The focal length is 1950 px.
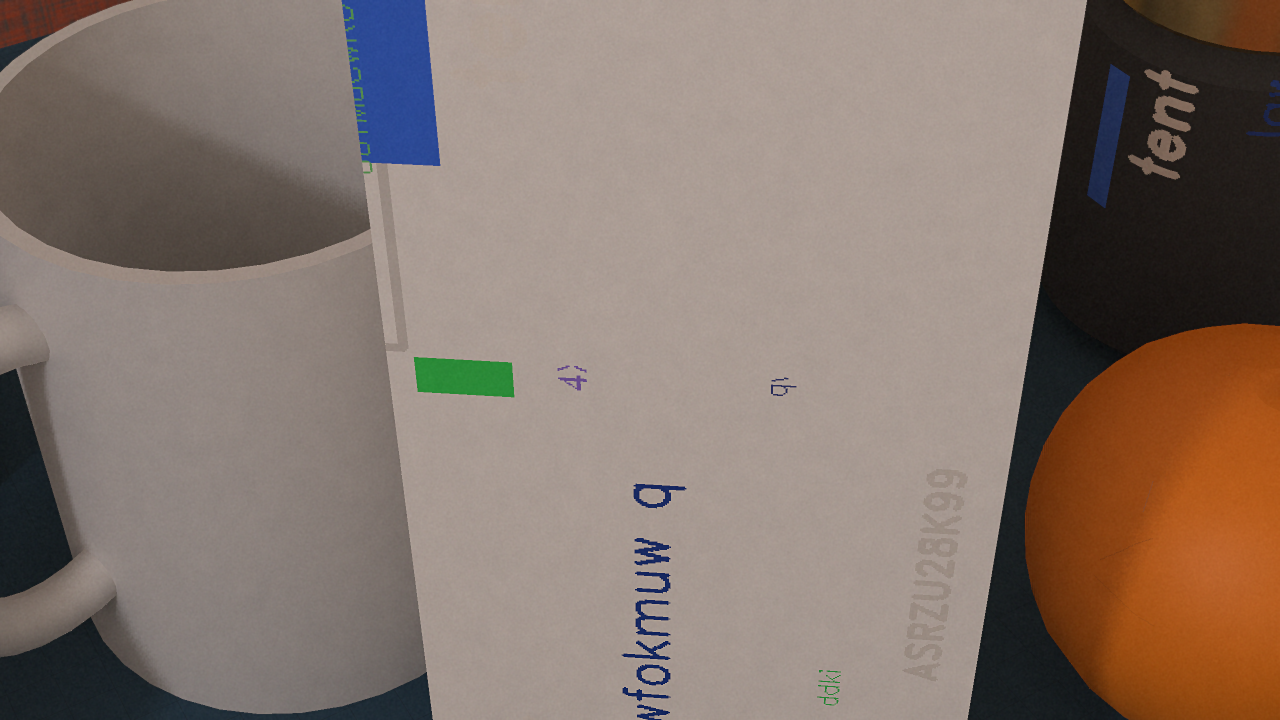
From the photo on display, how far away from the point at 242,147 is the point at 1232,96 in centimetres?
18.5

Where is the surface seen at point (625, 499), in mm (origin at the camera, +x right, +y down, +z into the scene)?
(-2, 18, 245)

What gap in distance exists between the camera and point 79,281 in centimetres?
28.7

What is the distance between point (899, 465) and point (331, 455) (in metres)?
0.110

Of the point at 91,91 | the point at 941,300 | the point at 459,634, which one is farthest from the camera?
the point at 91,91

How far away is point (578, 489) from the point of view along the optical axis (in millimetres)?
244

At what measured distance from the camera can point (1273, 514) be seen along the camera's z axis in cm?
29.9

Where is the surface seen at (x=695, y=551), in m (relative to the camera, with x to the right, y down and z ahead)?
(0.007, 0.025, 0.250)

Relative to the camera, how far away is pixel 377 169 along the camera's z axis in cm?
21.4

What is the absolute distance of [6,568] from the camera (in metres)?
0.377

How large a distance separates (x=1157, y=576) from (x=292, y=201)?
0.578ft

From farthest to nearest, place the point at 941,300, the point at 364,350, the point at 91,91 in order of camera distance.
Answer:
the point at 91,91, the point at 364,350, the point at 941,300

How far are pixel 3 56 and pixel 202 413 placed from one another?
249 millimetres

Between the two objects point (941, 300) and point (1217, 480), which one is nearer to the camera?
point (941, 300)

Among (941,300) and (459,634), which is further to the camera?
(459,634)

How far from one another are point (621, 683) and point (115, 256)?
0.149 m

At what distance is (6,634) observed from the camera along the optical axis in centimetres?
32.6

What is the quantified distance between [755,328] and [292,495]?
0.117 metres

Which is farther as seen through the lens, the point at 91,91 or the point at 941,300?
the point at 91,91

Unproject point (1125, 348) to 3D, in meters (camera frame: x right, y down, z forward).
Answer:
(0.102, -0.002, 0.411)

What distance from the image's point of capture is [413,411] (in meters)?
0.238

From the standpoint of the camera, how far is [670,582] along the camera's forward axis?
0.835ft

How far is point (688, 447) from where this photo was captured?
0.238 meters
